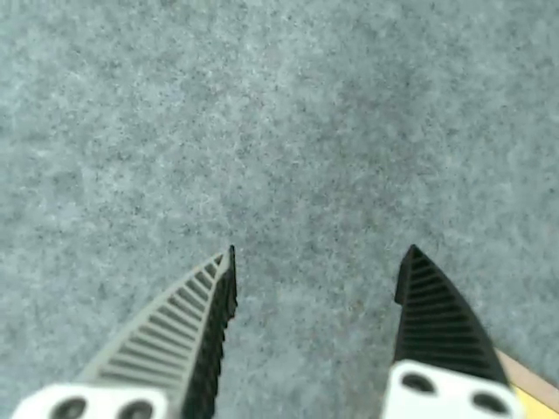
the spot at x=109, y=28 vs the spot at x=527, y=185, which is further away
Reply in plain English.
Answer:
Farther: the spot at x=527, y=185
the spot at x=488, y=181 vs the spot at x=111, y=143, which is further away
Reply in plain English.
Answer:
Farther: the spot at x=488, y=181
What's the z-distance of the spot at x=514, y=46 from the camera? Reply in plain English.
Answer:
It's roughly 17.8 cm from the lens.
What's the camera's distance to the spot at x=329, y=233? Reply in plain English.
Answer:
16.7 cm.
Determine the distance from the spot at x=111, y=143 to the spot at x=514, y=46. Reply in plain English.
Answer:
About 17.8 cm apart.
